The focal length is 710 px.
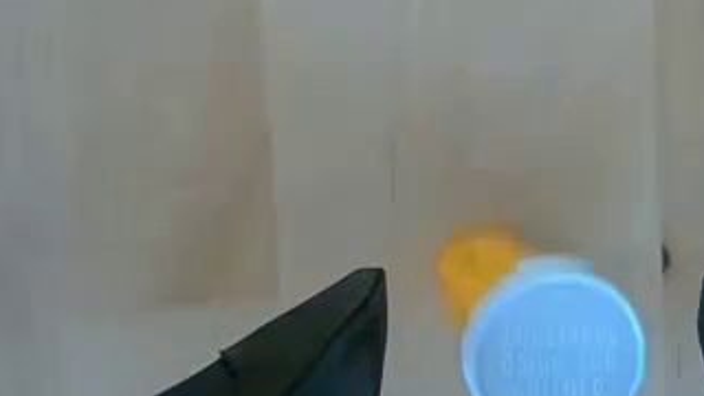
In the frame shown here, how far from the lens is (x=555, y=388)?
0.310 ft

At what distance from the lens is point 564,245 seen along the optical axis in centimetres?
16.5

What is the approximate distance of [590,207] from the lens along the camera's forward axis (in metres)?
0.16

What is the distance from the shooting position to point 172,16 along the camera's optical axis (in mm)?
160

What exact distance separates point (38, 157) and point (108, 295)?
0.03 m

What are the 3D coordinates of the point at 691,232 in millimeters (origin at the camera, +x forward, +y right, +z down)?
(164, 84, 9)

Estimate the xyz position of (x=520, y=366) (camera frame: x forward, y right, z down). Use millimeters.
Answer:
(94, 23, 23)

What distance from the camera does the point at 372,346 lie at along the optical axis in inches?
3.79

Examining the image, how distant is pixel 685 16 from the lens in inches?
6.23

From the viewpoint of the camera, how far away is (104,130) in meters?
0.16

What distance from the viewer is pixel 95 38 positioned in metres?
0.16

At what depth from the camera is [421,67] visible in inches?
6.31

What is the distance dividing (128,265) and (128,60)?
4.4 centimetres

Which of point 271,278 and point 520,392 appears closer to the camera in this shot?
point 520,392

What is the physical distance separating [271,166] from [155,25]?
0.04m

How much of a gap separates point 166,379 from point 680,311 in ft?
0.40

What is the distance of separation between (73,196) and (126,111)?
0.02 m

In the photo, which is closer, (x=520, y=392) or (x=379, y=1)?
(x=520, y=392)

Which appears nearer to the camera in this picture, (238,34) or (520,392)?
(520,392)

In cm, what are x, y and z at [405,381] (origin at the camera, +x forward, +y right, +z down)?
(16.9, 1.3, 4.3)

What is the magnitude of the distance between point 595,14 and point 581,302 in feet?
0.30
